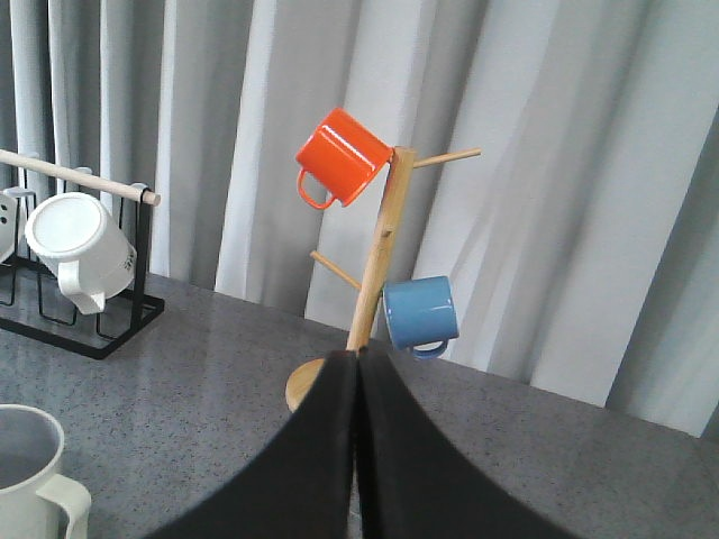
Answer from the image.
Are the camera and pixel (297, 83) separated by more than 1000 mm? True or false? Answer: False
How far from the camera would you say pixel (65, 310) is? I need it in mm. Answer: 665 mm
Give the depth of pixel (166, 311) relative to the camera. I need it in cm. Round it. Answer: 72 cm
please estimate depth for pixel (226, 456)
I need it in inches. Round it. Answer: 20 in
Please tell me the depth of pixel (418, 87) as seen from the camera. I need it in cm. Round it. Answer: 63 cm
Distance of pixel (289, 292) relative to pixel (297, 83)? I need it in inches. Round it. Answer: 12 in
